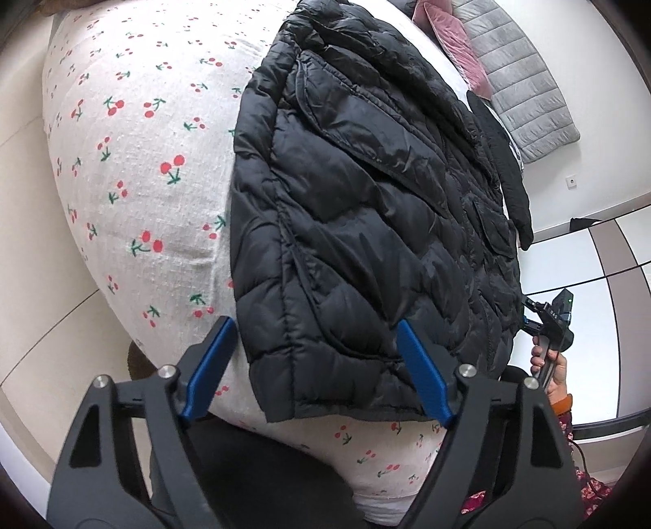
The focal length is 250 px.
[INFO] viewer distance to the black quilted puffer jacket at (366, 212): 15.5 cm
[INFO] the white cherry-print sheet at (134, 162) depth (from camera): 10.8 cm
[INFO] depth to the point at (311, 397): 9.8 cm
